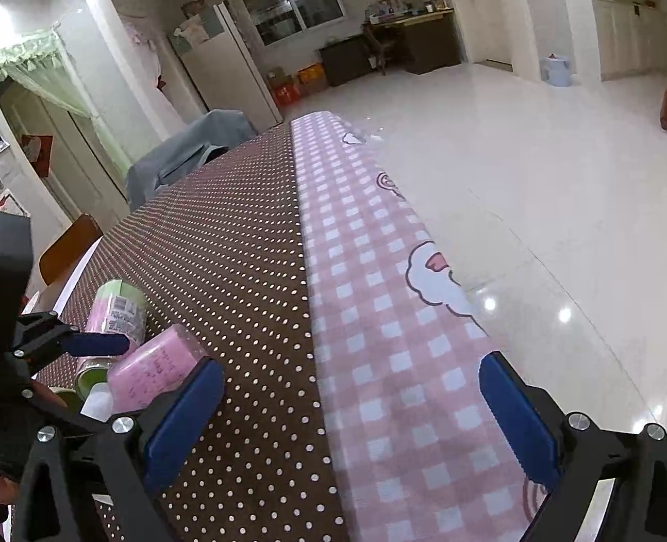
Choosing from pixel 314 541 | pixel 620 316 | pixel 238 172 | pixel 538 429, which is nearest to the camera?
pixel 538 429

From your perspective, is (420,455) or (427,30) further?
(427,30)

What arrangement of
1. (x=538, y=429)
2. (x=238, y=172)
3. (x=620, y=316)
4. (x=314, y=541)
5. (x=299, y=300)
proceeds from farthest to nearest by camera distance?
(x=620, y=316) > (x=238, y=172) > (x=299, y=300) > (x=314, y=541) > (x=538, y=429)

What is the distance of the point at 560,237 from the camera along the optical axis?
1.01 metres

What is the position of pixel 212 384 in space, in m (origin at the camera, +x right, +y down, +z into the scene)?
(-0.043, 0.040, 0.101)

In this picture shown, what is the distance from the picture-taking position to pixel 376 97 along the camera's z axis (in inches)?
115.92

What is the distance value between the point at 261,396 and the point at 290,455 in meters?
0.05

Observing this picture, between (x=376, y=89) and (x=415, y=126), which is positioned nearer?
(x=415, y=126)

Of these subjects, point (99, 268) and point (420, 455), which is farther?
point (99, 268)

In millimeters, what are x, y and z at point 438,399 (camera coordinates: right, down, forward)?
(55, 68, 153)

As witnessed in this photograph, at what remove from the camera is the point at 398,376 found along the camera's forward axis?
172 millimetres

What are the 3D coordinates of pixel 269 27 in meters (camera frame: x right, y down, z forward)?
(-1.008, -3.576, 3.626)

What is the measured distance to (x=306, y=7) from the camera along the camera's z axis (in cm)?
348.5

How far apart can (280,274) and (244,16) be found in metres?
5.04

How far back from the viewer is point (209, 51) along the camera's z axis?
276.4 centimetres

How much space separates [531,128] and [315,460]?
7.098 feet

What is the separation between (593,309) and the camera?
0.78m

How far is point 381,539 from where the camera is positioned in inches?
4.35

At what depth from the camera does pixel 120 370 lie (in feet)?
0.57

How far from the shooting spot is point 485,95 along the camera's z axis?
2.15 meters

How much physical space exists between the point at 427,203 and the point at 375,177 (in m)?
1.21

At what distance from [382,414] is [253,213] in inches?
11.69

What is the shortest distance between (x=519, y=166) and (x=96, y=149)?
2788 millimetres
